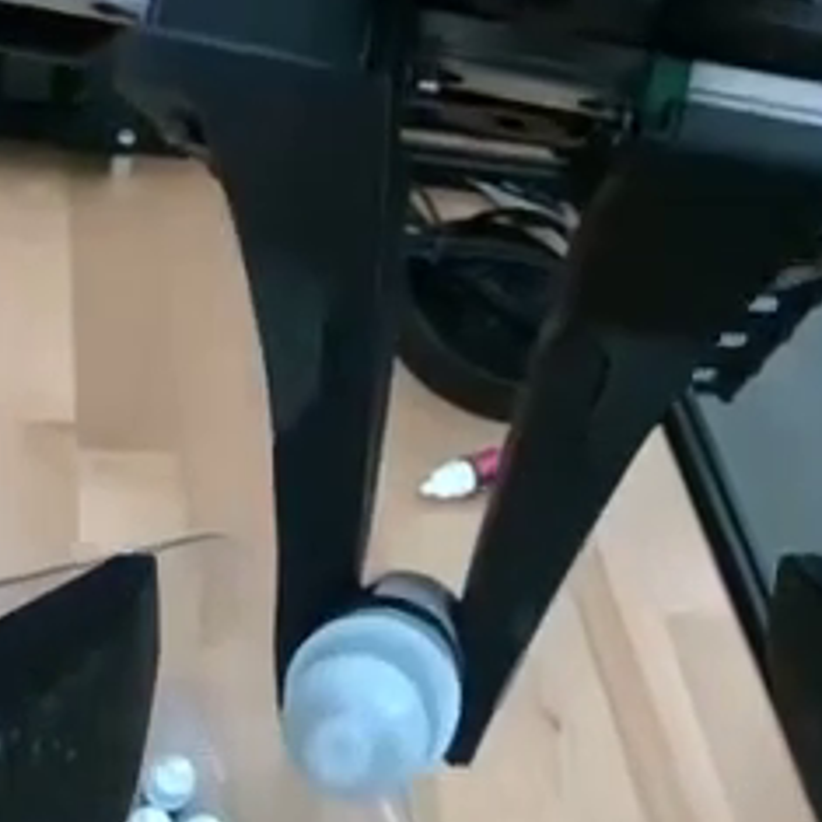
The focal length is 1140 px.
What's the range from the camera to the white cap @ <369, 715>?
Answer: Around 12.0 centimeters.
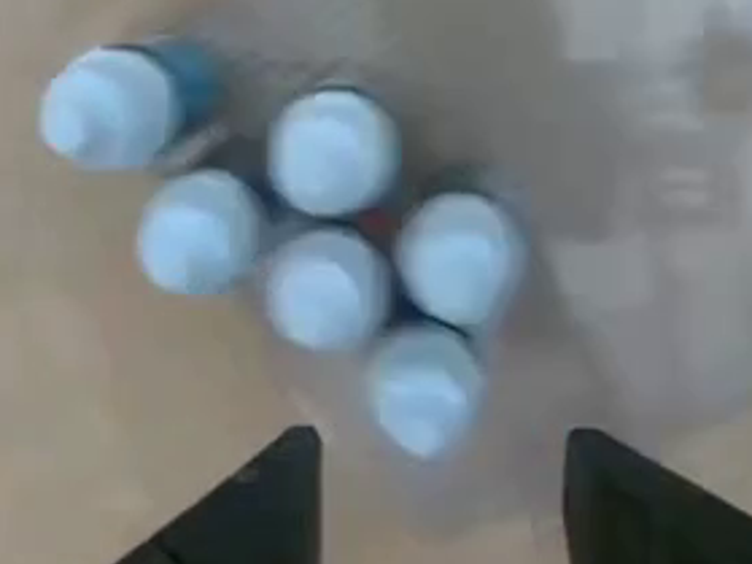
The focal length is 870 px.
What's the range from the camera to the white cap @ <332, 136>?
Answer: Around 12.4 centimeters.
